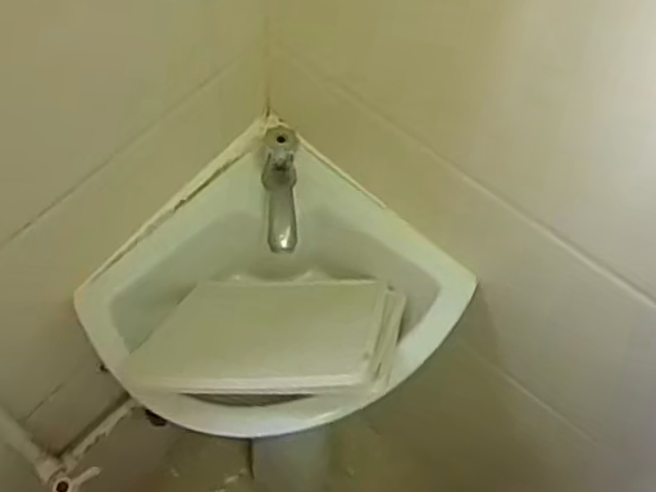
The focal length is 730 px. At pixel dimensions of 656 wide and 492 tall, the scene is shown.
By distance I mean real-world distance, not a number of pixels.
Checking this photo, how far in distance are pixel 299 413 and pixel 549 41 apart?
424 mm

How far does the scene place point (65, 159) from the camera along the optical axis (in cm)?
73.9

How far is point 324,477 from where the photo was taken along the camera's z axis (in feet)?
4.63

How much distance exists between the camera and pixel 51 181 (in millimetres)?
738

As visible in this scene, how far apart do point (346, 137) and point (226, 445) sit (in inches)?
26.73

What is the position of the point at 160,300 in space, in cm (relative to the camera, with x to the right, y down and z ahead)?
(-19.9, 6.5, 86.3)

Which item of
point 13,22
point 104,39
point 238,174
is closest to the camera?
point 13,22

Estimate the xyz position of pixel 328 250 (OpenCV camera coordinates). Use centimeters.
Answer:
(0.1, 0.6, 93.6)

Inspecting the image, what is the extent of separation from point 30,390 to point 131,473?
0.57 meters

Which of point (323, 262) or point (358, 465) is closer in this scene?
point (323, 262)

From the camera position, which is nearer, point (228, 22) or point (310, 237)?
point (228, 22)

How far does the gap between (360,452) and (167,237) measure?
74.6 centimetres

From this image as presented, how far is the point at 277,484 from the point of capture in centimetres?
140.9

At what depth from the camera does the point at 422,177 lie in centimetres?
110.0

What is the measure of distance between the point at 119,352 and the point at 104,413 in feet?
0.78

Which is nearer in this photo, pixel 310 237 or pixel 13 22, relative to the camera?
pixel 13 22

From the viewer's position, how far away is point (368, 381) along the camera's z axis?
0.68m

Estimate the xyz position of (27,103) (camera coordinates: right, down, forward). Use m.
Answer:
(-0.276, -0.131, 0.668)

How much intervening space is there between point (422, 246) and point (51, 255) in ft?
1.37

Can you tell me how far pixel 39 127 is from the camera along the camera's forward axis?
0.69m

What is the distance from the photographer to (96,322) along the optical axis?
2.584 ft

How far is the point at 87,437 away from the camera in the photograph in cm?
100.3

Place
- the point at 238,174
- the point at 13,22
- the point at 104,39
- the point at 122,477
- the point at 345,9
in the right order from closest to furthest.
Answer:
the point at 13,22
the point at 104,39
the point at 345,9
the point at 238,174
the point at 122,477
